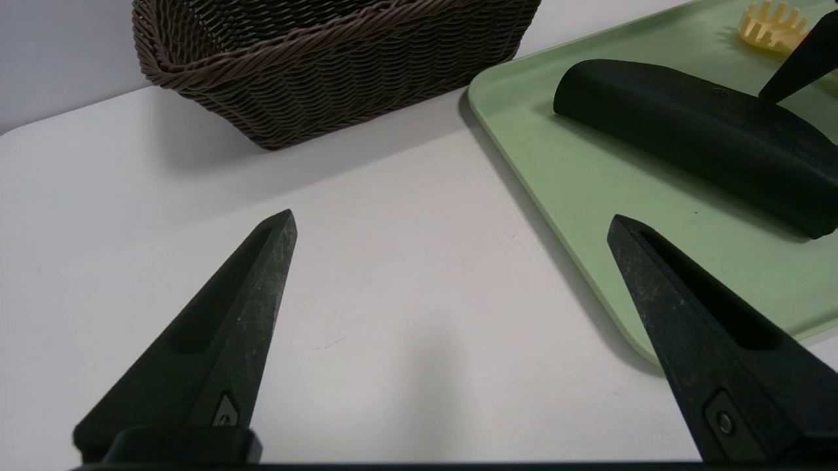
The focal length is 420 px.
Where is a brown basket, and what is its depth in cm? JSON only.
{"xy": [301, 67], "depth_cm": 27.0}
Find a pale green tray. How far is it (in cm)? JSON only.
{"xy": [592, 178], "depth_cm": 28.5}
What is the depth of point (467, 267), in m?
0.262
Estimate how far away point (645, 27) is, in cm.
36.4
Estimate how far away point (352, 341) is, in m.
0.244
